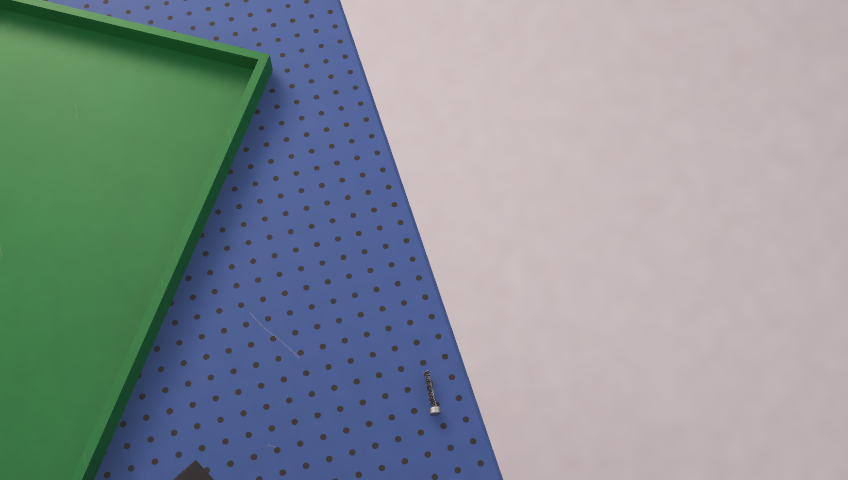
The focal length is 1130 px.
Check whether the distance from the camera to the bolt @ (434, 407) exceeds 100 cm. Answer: no
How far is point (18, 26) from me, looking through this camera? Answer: 66.0 cm
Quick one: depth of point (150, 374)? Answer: 56.2 cm
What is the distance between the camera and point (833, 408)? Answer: 136.1 cm
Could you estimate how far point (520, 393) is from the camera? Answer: 137.0 cm
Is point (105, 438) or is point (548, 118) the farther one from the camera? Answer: point (548, 118)
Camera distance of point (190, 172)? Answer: 61.3 cm
